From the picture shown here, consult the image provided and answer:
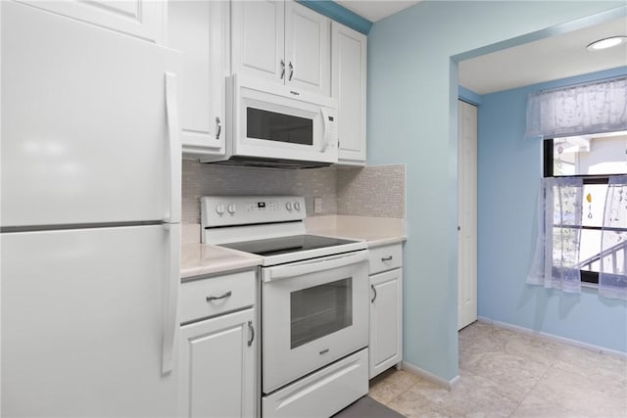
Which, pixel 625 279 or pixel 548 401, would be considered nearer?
pixel 548 401

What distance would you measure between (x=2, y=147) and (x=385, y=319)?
6.71 feet

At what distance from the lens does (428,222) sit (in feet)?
7.54

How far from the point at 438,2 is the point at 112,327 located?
2412 millimetres

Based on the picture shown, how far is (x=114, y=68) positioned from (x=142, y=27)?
318mm

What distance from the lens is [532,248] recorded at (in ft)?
10.5

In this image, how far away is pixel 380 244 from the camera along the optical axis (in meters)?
2.22

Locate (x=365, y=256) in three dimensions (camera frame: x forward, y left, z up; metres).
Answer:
(2.04, -0.30, -0.28)

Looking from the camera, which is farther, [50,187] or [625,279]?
[625,279]

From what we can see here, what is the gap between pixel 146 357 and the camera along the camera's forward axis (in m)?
1.13

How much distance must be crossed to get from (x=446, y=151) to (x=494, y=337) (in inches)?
73.8

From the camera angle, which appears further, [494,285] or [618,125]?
[494,285]

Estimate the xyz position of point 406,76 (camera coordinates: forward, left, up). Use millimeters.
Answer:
(2385, -620, 886)

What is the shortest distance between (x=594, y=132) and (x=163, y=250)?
129 inches

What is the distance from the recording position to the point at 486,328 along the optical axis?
130 inches

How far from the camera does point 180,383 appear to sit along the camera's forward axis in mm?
1352

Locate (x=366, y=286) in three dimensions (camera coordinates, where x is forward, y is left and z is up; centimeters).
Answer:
(211, -32, -46)

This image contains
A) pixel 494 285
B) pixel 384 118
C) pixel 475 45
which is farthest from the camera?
pixel 494 285

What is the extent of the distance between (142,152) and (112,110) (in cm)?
14

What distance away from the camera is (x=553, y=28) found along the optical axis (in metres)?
1.76

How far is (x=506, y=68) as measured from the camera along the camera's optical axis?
2824 mm

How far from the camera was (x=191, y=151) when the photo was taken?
1716 millimetres

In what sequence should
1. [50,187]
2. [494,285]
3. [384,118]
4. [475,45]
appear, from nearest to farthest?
[50,187] → [475,45] → [384,118] → [494,285]
